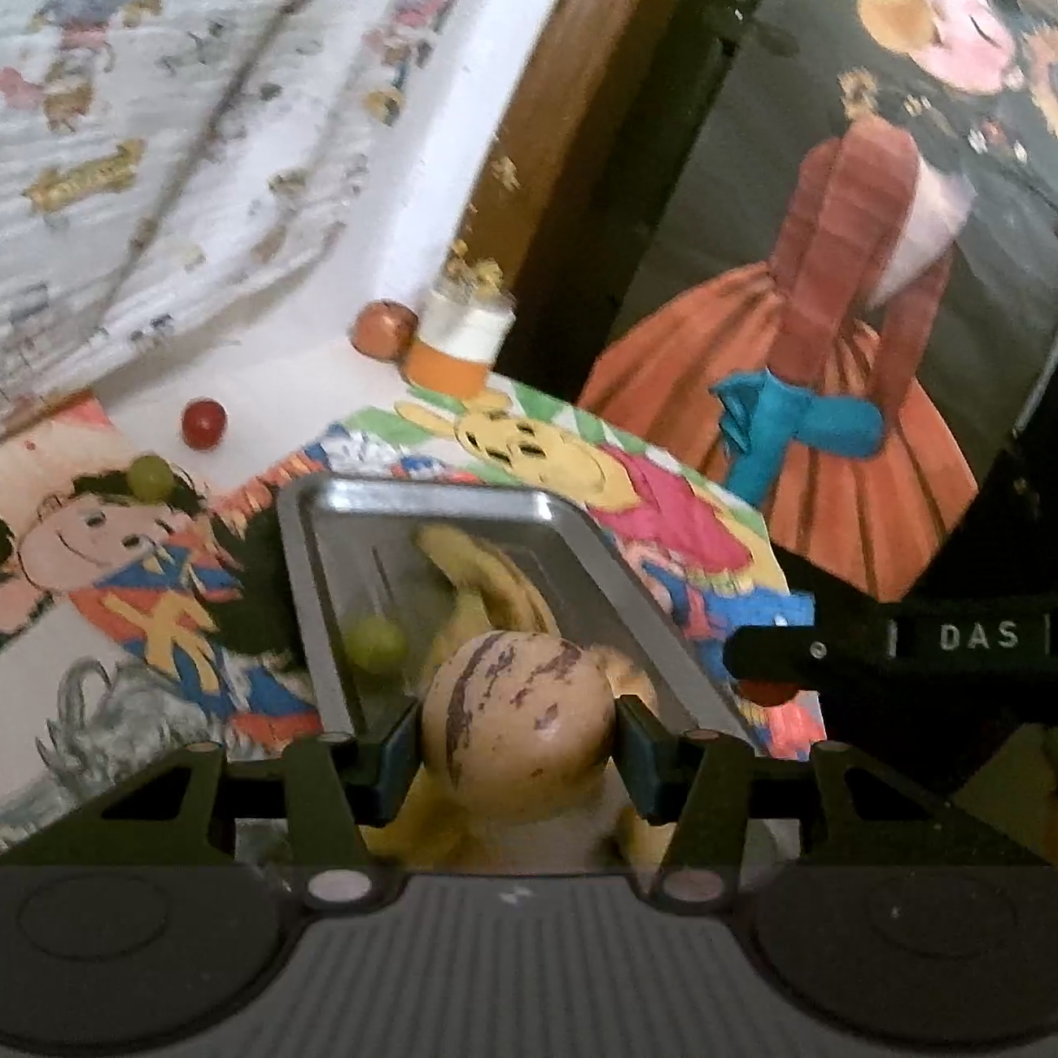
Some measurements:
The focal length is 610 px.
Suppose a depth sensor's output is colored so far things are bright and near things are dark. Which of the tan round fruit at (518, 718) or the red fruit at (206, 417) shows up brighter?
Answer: the red fruit
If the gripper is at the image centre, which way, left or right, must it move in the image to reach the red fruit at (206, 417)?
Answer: left
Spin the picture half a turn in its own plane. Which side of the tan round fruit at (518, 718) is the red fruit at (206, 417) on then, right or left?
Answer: right
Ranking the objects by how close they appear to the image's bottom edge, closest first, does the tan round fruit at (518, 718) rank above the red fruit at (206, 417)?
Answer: yes
